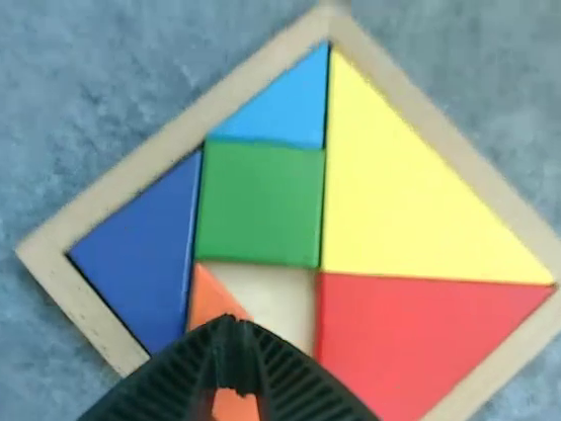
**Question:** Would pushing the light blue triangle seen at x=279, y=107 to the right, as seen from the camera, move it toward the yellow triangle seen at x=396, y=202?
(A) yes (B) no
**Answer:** (A)

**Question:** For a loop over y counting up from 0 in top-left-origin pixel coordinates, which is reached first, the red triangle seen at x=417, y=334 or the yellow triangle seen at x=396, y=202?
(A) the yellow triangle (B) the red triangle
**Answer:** (A)

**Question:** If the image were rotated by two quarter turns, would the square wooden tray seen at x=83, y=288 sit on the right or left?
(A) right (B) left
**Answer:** (A)

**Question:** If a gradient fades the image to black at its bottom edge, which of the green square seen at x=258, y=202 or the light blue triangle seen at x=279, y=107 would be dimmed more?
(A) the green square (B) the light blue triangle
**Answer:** (A)

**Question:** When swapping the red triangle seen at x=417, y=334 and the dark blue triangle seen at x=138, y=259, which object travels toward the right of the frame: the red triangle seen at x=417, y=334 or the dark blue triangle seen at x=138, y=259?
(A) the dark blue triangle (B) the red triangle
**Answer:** (A)

